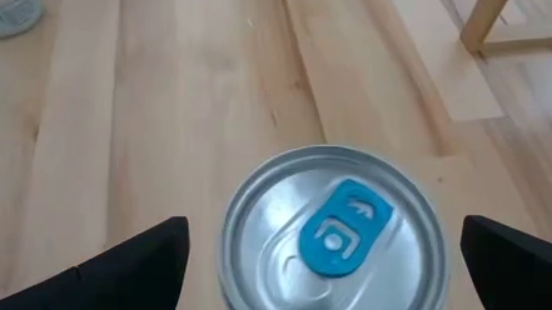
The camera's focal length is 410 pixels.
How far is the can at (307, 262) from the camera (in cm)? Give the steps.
Physical size ≈ 5.1 cm
Edges: (221, 278), (442, 238)
Size in the image = √((442 - 221)² + (278 - 238)²) = 225 px
Depth = focal length · physical size / size in the image = 410 · 5.1 / 225 = 9.3 cm
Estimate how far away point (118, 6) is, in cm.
33.0
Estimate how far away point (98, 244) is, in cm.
22.3
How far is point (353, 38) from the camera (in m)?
0.325
